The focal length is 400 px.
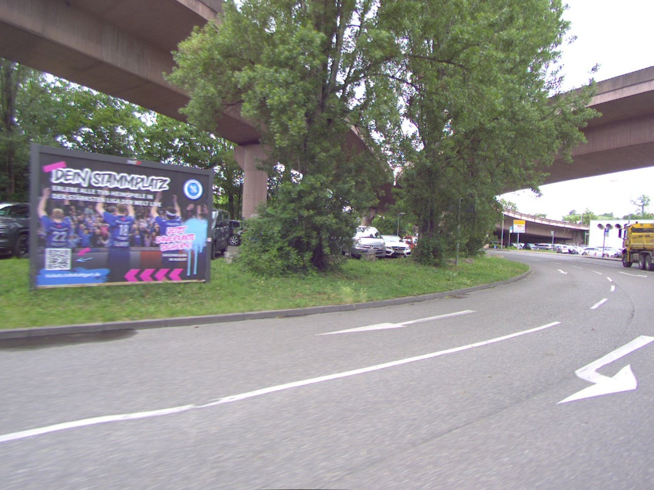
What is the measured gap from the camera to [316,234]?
12159mm

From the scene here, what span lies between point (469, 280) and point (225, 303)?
1042 centimetres

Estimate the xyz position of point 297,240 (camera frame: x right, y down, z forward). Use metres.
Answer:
(-0.91, -0.13, 12.35)

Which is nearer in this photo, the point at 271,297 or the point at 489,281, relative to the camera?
the point at 271,297

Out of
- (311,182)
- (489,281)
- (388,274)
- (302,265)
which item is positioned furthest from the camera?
(489,281)

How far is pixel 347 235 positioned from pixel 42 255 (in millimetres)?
7625

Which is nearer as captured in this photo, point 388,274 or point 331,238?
point 331,238

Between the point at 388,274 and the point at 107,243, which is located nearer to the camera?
the point at 107,243

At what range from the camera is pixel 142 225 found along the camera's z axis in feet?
29.4

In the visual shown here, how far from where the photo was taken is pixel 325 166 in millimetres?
11181

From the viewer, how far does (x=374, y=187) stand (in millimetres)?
12300

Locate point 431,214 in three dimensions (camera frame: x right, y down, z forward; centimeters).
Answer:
(511, -144, 2015)

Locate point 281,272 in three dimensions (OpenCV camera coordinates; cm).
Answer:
(-136, 79, 1191)

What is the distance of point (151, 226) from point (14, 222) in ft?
17.4

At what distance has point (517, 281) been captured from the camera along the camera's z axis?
17.7m

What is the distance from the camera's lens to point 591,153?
114 feet

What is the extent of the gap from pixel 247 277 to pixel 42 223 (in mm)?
4835

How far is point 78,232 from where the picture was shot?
26.7ft

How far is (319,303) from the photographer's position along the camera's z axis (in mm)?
9207

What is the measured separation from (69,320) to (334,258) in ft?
37.3

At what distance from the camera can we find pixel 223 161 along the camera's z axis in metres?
42.9

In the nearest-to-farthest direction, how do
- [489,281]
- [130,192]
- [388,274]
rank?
[130,192]
[388,274]
[489,281]

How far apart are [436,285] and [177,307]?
8475 millimetres
